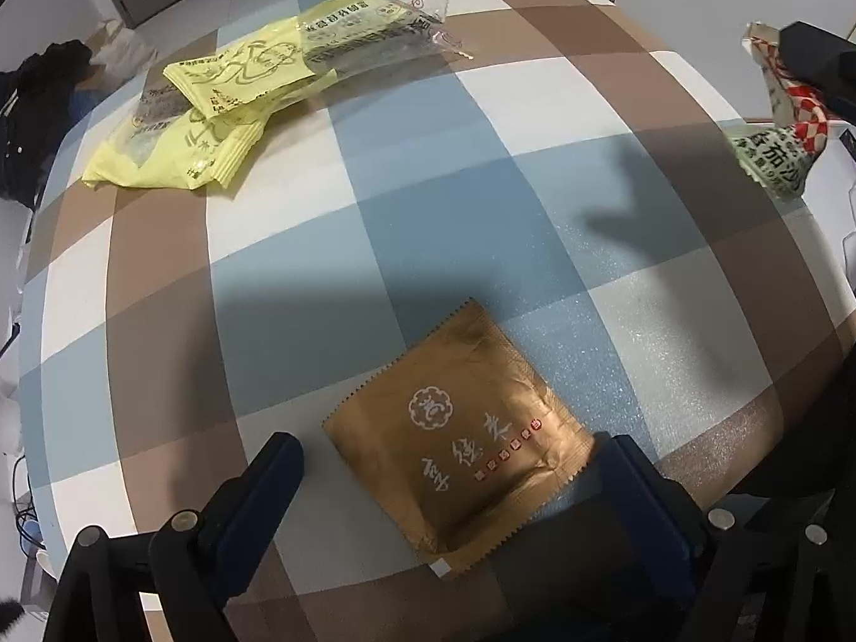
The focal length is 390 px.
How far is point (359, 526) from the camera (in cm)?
10.2
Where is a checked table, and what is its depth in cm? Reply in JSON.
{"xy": [424, 172], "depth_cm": 13.4}
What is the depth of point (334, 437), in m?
0.108
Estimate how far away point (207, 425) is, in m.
0.109
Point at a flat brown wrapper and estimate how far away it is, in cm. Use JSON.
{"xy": [460, 435], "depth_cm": 10.1}
